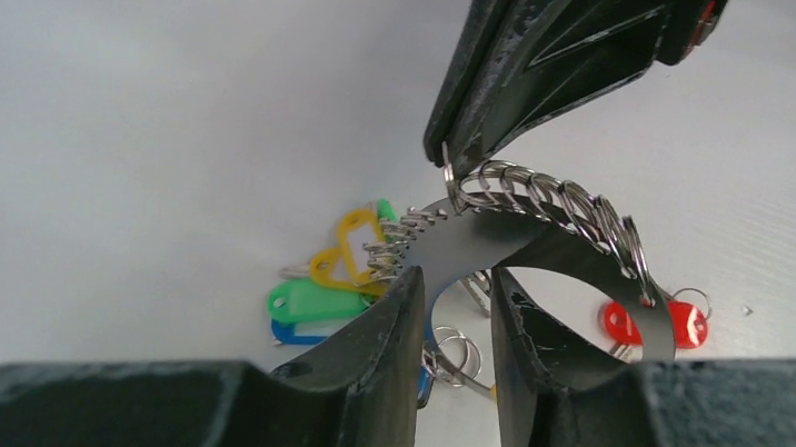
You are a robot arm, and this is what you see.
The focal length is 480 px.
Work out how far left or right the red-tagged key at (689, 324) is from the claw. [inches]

Just about 4.3 inches right.

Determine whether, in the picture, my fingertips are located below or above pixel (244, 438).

The fingertips appear above pixel (244, 438) in the picture.

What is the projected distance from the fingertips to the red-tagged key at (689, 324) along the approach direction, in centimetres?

Estimated 2.3 centimetres.

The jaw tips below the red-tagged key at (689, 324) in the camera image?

No.

